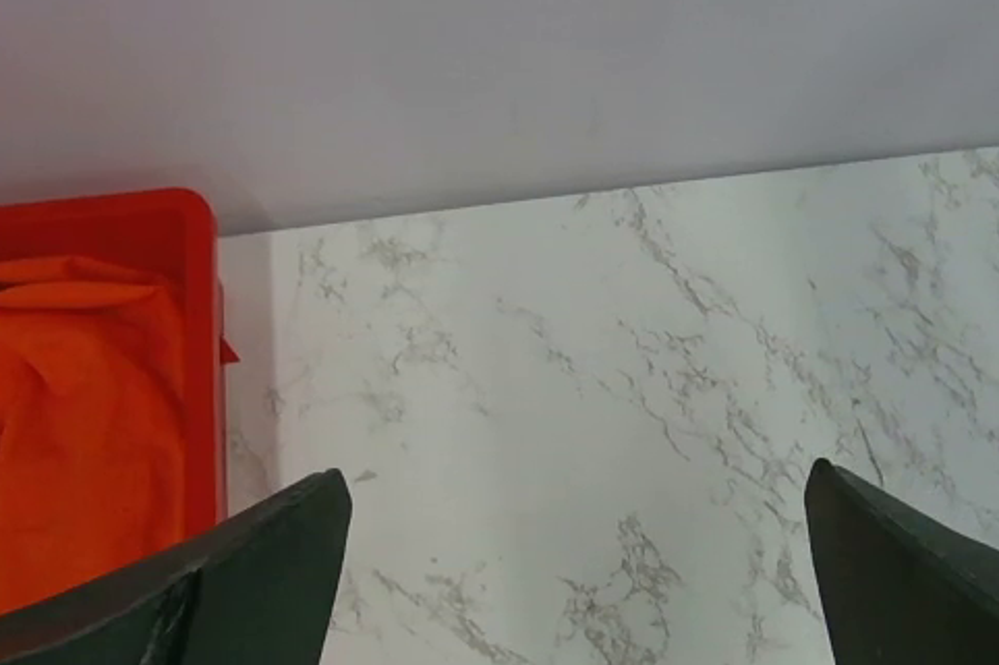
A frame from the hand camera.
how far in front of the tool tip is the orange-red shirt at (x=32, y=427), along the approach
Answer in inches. 6.6
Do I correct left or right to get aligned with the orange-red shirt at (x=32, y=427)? left
